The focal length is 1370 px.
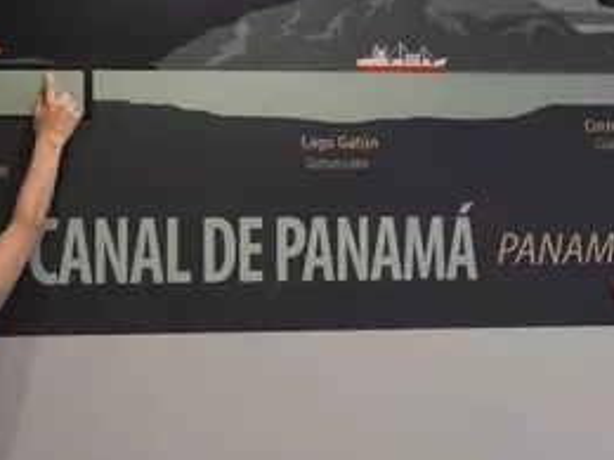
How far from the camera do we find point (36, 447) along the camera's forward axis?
9.45 ft

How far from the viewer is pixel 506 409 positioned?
3.06 meters

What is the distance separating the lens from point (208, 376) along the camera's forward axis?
2.94 m

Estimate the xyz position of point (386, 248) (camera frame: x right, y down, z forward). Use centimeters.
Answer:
(17, 4, 301)

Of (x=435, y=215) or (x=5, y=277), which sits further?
(x=435, y=215)

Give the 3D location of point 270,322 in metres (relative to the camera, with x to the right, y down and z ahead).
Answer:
(-0.08, 0.20, 2.97)

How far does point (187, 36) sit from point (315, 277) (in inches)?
23.1

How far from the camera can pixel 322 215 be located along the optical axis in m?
2.99

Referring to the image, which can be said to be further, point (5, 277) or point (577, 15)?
point (577, 15)

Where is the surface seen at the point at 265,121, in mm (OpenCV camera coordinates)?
(-89, -234, 2952)

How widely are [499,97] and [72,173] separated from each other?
95cm

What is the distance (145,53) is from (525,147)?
34.2 inches

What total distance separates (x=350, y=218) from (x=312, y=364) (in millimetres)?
329

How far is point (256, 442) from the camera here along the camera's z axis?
2966 mm

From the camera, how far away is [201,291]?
294cm

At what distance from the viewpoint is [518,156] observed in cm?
306

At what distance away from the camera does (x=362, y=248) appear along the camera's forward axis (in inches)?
118

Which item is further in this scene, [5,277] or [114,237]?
[114,237]

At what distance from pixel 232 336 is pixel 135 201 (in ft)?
1.17

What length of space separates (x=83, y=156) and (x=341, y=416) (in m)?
0.79

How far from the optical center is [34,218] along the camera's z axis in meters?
2.68
